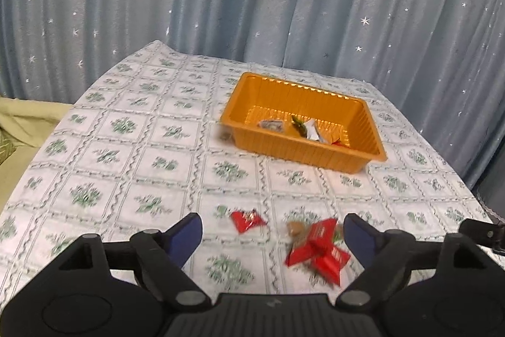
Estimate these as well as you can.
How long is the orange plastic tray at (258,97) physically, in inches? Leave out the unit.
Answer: 10.7
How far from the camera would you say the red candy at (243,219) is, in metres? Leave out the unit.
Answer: 0.338
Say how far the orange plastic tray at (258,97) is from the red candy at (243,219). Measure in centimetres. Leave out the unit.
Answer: 32.1
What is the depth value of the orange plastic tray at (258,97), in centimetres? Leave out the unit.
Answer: 59.1
